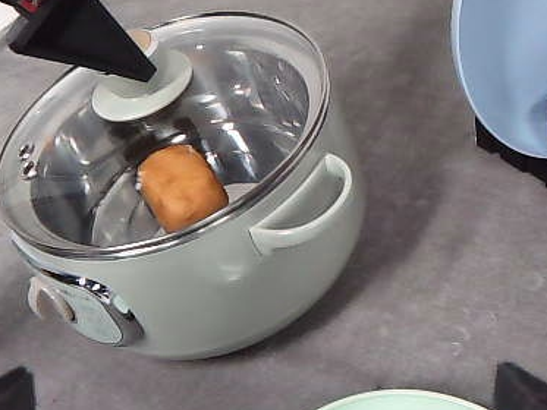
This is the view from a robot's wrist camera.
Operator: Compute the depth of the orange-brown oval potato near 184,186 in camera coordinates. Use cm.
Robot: About 46.3 centimetres.
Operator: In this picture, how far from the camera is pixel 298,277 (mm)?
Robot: About 419 millimetres.
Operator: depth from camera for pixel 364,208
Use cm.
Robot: About 48.5 centimetres.
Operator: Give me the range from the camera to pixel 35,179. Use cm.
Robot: About 45.6 centimetres.
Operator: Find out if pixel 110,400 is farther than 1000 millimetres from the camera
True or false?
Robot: False.
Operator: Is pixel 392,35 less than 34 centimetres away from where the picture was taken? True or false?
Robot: False.
